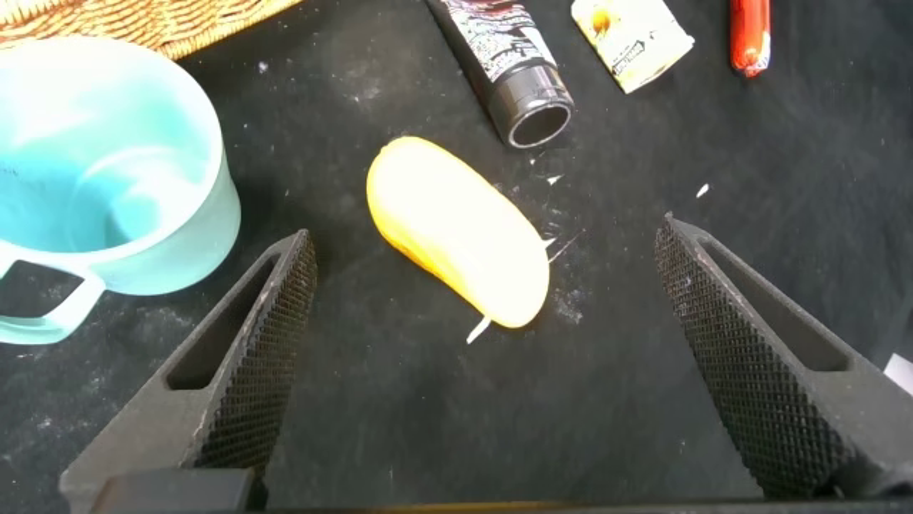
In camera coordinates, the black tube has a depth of 11.0 inches.
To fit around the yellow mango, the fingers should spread 2.2 inches.
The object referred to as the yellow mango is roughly 4.5 inches long.
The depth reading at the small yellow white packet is 12.9 inches.
